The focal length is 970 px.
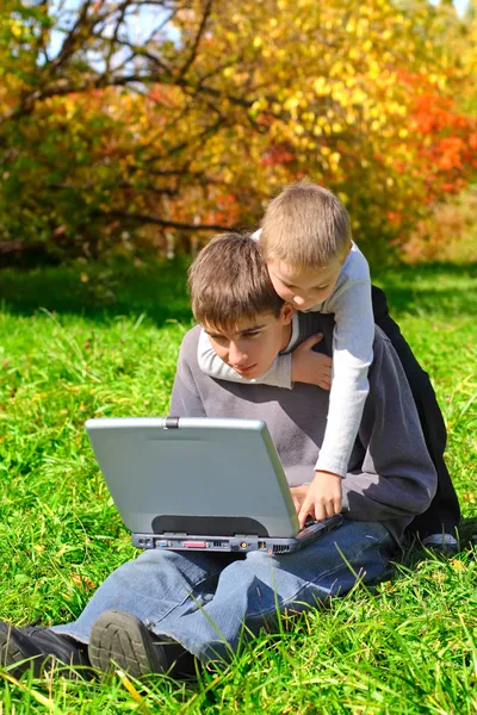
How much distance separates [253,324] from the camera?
7.82ft

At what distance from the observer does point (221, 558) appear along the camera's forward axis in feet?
8.43

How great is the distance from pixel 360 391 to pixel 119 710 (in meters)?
0.95

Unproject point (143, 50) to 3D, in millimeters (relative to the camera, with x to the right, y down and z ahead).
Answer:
(-875, -2835, 8922)

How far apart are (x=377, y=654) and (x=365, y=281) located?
3.01 ft

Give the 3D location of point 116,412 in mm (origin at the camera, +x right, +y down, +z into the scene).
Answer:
(-562, 255, 4441)

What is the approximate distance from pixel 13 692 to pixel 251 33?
7727mm

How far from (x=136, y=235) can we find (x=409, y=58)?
665cm

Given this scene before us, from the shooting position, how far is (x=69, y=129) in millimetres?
9242

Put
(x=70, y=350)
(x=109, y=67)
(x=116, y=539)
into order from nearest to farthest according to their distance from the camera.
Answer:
(x=116, y=539)
(x=70, y=350)
(x=109, y=67)

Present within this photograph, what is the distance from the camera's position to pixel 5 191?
8.41 m

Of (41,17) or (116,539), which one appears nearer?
(116,539)

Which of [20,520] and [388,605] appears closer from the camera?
[388,605]

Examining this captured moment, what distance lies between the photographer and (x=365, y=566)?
8.46 ft

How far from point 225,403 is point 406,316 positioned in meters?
6.10

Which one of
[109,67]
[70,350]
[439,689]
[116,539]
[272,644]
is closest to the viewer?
[439,689]

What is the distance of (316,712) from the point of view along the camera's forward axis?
75.9 inches

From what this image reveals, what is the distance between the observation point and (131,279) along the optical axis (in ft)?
41.2

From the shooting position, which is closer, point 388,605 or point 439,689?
point 439,689

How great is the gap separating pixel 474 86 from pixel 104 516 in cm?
1932

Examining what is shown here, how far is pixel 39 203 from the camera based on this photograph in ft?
31.2

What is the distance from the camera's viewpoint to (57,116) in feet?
30.6

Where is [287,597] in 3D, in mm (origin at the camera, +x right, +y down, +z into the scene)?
(120, 581, 2338)
